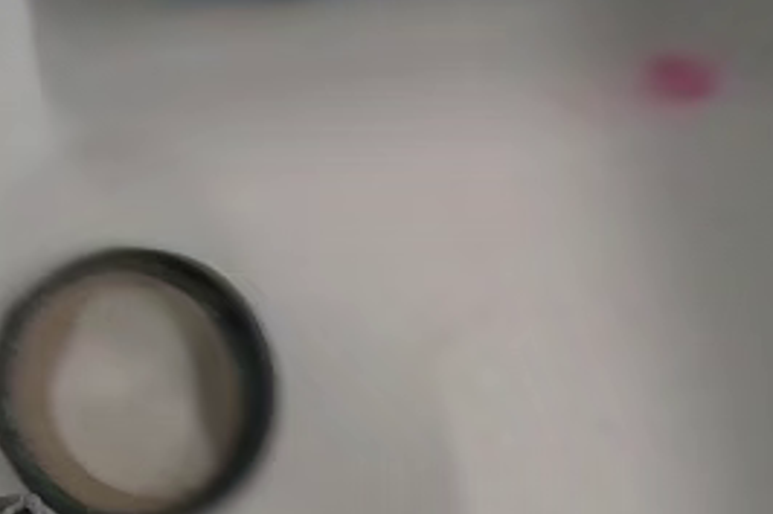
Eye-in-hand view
Q: If I add a logo on one half, which half makes it overlap the black tape roll, left or right?
A: Left
Q: After spinning the image a half circle, would the black tape roll lie left or right of centre?
A: Right
